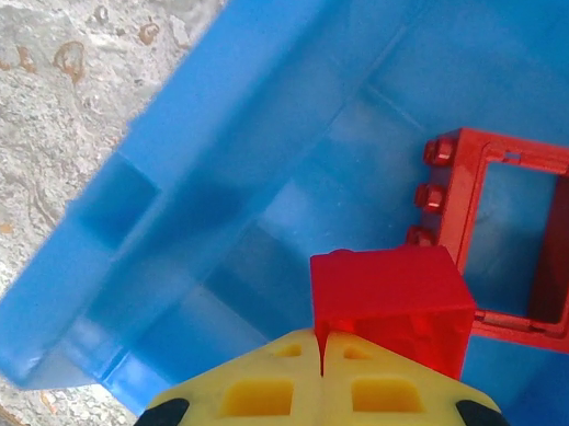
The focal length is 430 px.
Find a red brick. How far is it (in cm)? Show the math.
Pixel: (393, 306)
Edge pixels: (312, 305), (473, 313)
Size in the image = sqrt((473 - 312)**2 + (313 - 305)**2) = 161 px
Actual size ~ 3.4 cm
Depth = focal length * actual size / size in the image = 430 * 3.4 / 161 = 9.1 cm
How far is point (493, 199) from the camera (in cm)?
16.3
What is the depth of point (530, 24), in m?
0.16
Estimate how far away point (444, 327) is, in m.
0.09
